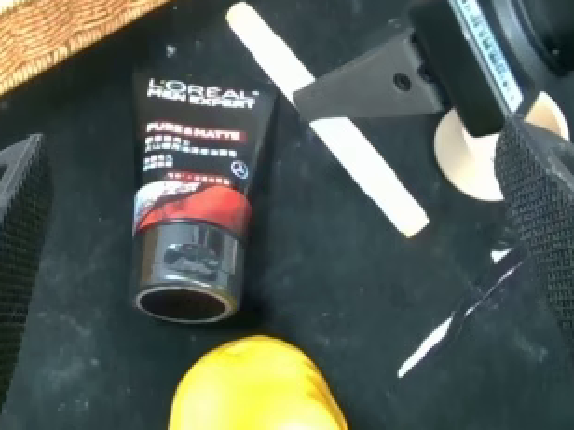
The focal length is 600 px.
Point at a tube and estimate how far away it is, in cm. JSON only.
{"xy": [202, 120], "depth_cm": 29.5}
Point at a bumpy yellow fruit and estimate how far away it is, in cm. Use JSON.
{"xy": [259, 429], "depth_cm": 20.5}
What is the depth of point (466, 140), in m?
0.303
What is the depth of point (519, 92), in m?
0.182
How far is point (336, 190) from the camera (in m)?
0.311
